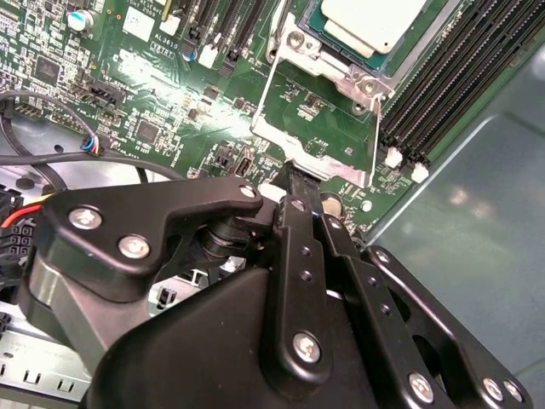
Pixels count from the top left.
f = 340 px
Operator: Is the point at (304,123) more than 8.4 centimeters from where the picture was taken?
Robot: Yes
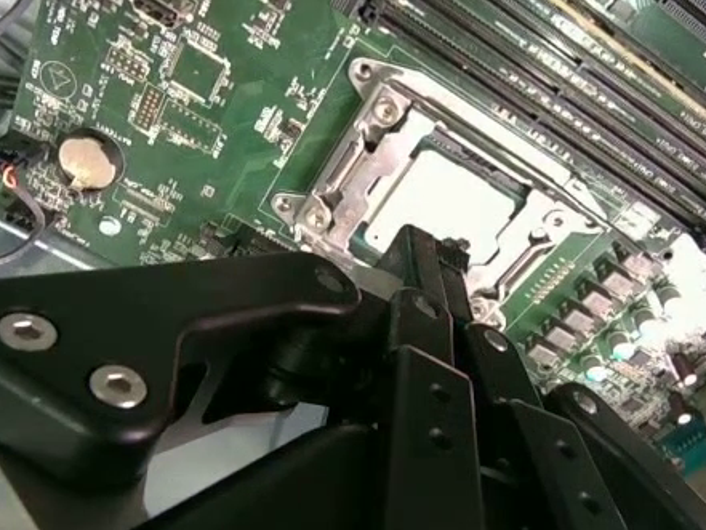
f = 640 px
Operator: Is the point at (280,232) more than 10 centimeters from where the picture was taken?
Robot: Yes
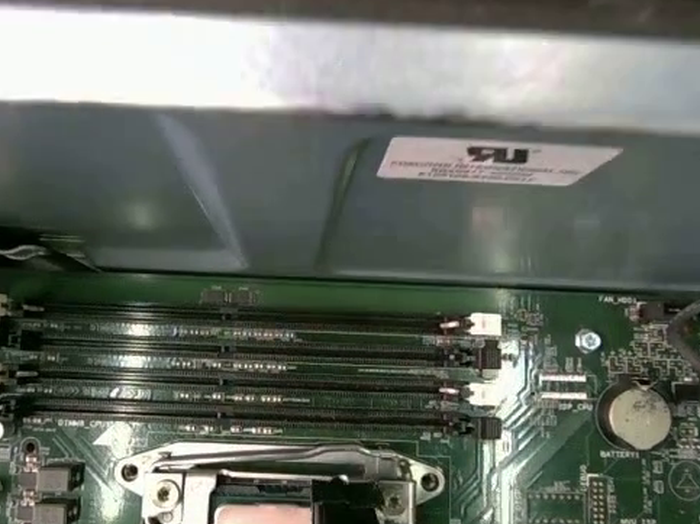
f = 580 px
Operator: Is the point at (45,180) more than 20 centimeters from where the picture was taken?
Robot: No
